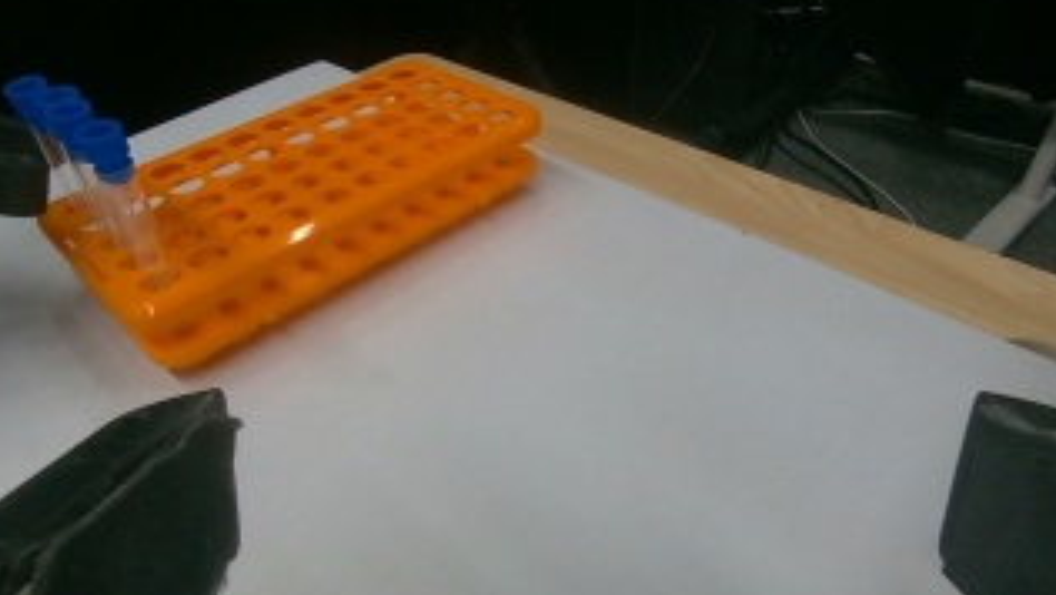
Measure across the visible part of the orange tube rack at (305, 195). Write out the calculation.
Physical size ≈ 24.2 cm
Edge pixels: (95, 295), (537, 112)
Size in pixels = sqrt((537 - 95)^2 + (295 - 112)^2) = 478 px
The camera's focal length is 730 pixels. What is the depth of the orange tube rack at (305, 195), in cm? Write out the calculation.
Depth = focal length * physical size / size in pixels = 730 * 24.2 / 478 = 37.0 cm
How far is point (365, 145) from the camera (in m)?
0.390
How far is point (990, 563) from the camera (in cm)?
7.9
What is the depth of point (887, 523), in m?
0.262
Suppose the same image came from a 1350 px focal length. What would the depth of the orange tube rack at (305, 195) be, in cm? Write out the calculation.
Depth = focal length * physical size / size in pixels = 1350 * 24.2 / 478 = 68.3 cm
